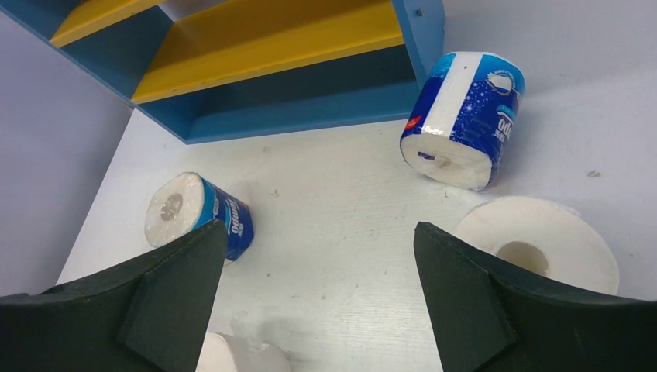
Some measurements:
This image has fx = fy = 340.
point [518, 84] vs point [425, 268] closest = Point [425, 268]
depth at point [101, 206] = 29 in
farther from lens, point [339, 316] or point [342, 143] = Point [342, 143]
